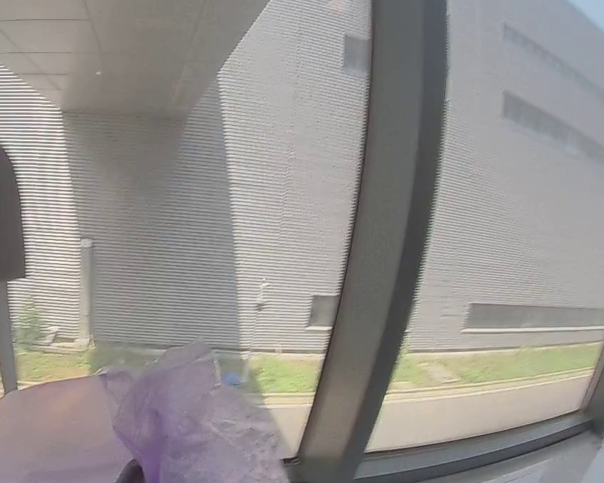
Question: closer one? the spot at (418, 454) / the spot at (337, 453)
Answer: spot at (337, 453)

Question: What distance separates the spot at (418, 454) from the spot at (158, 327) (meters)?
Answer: 0.893

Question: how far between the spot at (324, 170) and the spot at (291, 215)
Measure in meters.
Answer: 0.120

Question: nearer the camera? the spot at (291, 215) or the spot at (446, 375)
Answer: spot at (291, 215)

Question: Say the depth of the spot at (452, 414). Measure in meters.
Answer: 1.140

